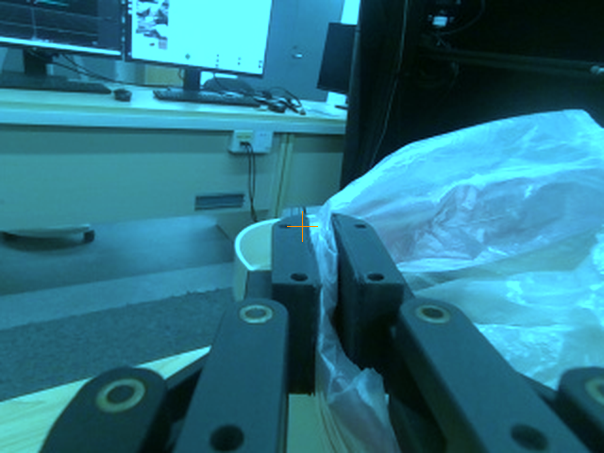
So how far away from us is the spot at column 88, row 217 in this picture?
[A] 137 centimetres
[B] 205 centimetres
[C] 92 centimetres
A
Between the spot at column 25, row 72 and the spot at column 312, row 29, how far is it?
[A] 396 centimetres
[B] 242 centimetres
A
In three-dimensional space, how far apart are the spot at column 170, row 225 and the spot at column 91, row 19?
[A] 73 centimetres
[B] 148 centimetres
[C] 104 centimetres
C
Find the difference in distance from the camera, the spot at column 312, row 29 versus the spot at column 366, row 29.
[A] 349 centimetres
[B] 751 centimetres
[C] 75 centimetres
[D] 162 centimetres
A
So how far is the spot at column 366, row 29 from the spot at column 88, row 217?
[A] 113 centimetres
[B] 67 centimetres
A
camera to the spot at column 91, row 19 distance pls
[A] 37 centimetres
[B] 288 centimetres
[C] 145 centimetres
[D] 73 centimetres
C
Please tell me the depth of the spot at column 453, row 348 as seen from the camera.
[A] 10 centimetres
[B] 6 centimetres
B
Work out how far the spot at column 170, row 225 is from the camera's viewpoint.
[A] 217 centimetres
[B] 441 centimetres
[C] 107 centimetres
A
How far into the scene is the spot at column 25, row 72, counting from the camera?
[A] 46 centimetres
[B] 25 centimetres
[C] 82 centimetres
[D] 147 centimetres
D
